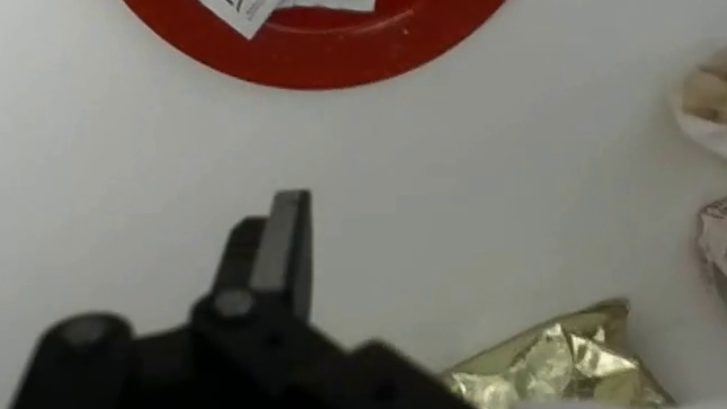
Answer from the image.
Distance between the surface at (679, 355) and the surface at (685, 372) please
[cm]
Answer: 2.0 cm
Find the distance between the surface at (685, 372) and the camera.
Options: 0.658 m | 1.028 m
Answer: 0.658 m
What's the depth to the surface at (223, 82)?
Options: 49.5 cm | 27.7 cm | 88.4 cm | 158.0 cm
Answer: 49.5 cm
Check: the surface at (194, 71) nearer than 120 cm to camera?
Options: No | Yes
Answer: Yes
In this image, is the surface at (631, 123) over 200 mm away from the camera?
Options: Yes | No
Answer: Yes
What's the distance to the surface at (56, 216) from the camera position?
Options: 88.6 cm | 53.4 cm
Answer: 53.4 cm
